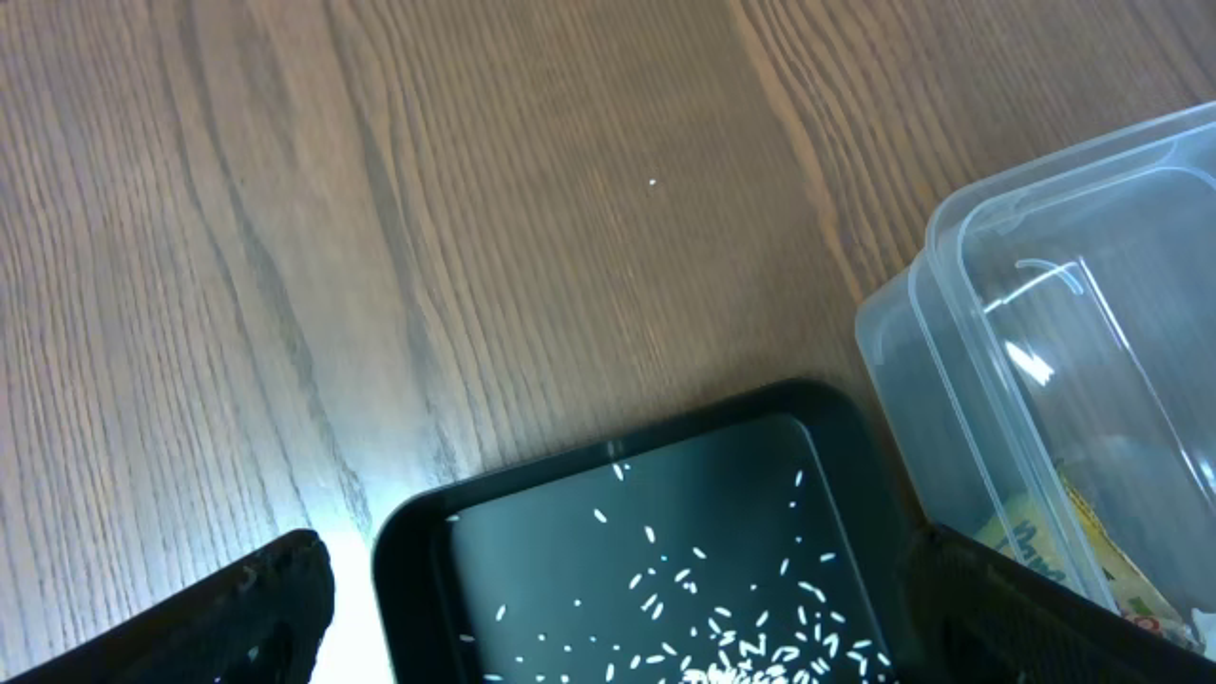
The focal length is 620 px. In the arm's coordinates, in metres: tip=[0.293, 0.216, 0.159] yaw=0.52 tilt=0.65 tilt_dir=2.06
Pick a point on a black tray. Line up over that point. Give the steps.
Black tray: pixel (500, 542)
Going straight down, the gripper lands at: (599, 502)
Error right in the image: about -0.041 m
Error up in the image: about -0.017 m
Image right, in the arm's axes = (cos(yaw), sin(yaw)) = (cos(0.52), sin(0.52)) = (0.868, 0.497)
Image up, in the arm's axes = (-sin(yaw), cos(yaw)) = (-0.497, 0.868)
Move = error right * image right + error up * image up = -0.041 * (0.868, 0.497) + (-0.017) * (-0.497, 0.868) = (-0.027, -0.035) m
Target = tip + move = (0.293, 0.216) + (-0.027, -0.035) = (0.266, 0.181) m
Length of the move = sqrt((-0.027)^2 + (-0.035)^2) = 0.044 m
Lined up before the move (within 0.02 m)? 0.044 >= 0.02, so no
